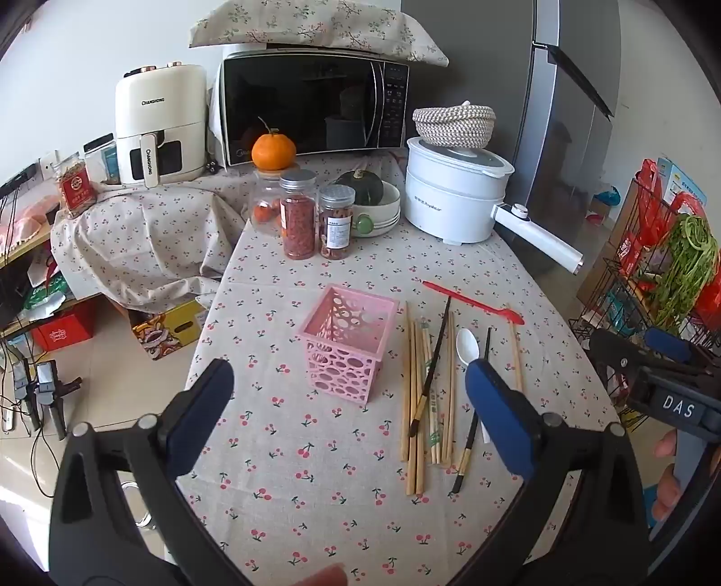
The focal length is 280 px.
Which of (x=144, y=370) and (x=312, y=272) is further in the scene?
(x=144, y=370)

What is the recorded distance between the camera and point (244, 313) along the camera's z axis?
37.4 cm

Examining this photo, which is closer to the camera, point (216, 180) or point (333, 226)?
point (333, 226)

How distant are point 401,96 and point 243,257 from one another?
54.7 cm

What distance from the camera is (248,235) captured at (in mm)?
525

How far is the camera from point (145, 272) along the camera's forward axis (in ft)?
1.743

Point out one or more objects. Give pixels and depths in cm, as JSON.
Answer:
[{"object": "cherry-print tablecloth", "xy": [280, 496], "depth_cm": 19.9}, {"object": "single wooden chopstick", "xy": [516, 356], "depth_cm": 33.2}]

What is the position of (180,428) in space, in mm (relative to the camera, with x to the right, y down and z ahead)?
(-48, 42, 61)

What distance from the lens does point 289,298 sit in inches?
15.98

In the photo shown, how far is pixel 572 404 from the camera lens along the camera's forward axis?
0.262 meters

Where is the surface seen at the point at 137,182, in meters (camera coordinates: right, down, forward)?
(-0.480, -0.229, 0.464)

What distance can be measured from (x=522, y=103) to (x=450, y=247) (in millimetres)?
423

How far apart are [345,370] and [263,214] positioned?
374mm

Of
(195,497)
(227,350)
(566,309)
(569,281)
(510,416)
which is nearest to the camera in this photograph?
(510,416)

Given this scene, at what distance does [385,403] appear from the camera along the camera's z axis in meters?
0.289

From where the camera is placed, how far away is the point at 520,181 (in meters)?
0.564

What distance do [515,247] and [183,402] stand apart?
0.839m

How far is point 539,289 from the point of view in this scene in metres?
0.456
